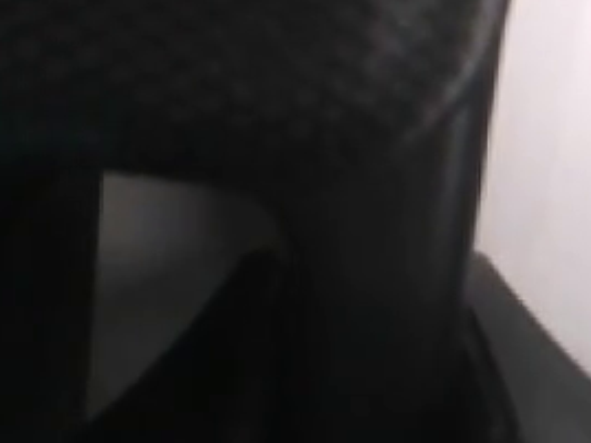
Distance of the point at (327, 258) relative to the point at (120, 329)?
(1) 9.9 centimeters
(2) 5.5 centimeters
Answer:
(2)
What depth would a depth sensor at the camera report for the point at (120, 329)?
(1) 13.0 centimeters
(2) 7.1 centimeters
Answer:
(1)
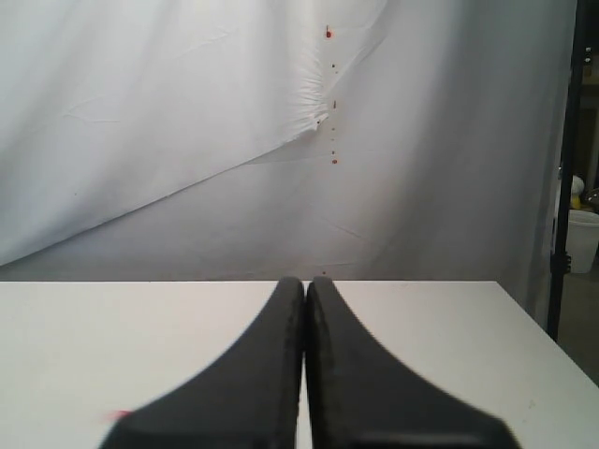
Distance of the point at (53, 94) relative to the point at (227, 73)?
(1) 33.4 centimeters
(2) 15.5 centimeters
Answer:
(1)
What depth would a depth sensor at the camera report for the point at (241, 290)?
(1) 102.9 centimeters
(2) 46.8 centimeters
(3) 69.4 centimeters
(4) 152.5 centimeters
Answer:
(3)
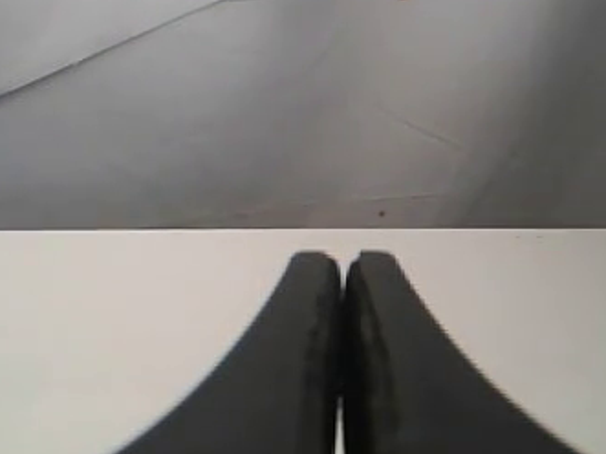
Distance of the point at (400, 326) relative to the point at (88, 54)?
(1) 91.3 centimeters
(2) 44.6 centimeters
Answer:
(1)
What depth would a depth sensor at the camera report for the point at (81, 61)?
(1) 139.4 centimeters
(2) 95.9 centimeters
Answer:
(2)
